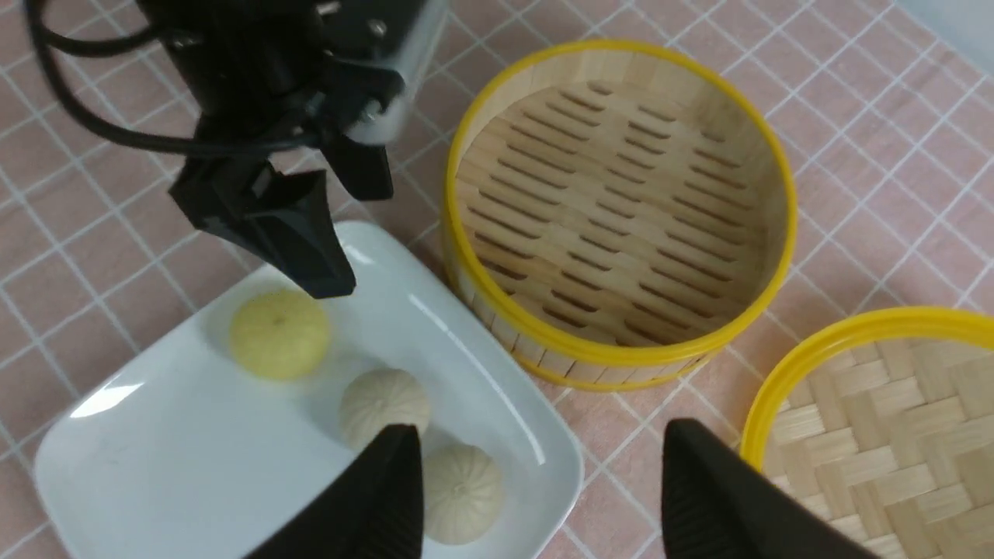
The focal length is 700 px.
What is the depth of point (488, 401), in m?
0.440
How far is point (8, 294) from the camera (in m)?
0.445
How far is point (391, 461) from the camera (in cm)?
9.9
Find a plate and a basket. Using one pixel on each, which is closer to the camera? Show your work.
Plate: pixel (191, 455), depth ≈ 41.5 cm
Basket: pixel (619, 220), depth ≈ 47.8 cm
Depths: 41.5 < 47.8
Closer: plate
